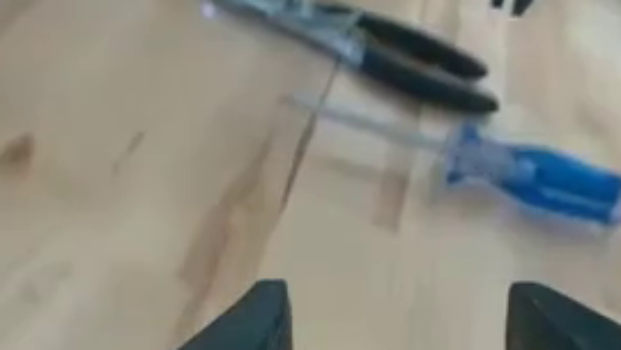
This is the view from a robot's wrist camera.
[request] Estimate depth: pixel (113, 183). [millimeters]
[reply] 241 mm
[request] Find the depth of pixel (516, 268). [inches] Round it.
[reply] 11 in
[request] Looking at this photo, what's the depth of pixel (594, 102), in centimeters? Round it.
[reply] 43 cm
